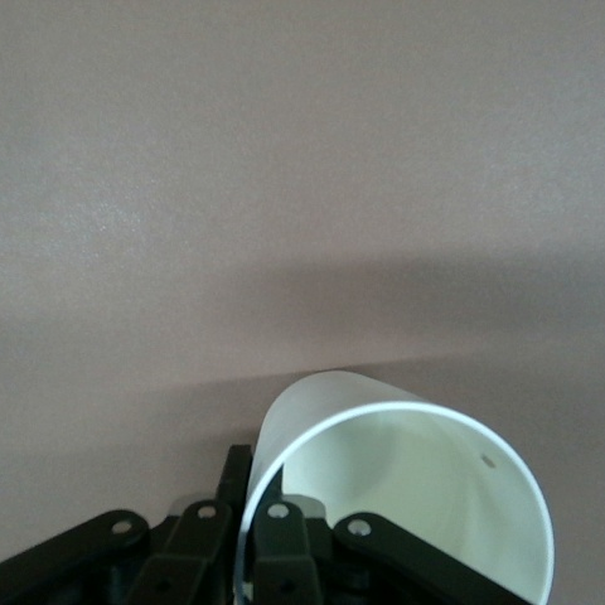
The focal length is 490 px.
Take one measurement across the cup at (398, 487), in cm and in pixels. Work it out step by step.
Actual size: about 7.9 cm
Edges: (249, 486), (539, 488)
Size in the image = sqrt((539 - 249)^2 + (488 - 486)^2) = 290 px
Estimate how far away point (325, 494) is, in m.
0.199
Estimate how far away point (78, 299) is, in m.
0.190
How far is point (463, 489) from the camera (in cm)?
16.5
